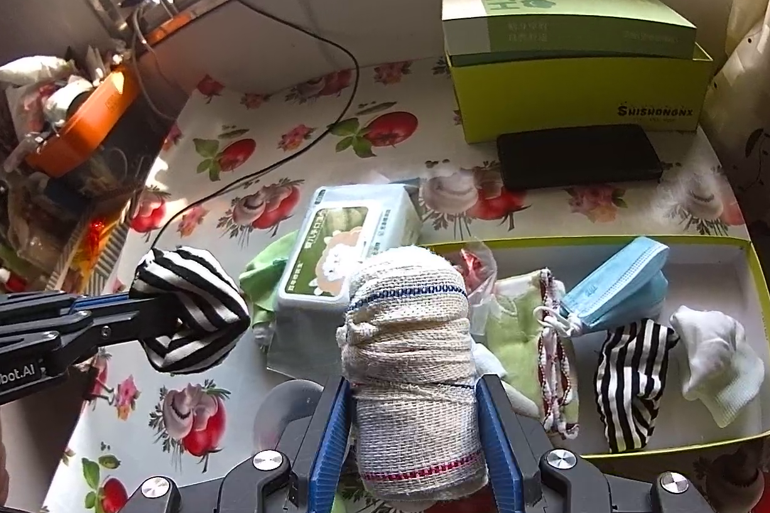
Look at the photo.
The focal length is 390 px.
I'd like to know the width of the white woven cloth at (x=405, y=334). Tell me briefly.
Maybe 0.037 m.
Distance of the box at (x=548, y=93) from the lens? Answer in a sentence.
That's 0.321 m.
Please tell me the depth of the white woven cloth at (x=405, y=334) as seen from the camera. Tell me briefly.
0.108 m from the camera.
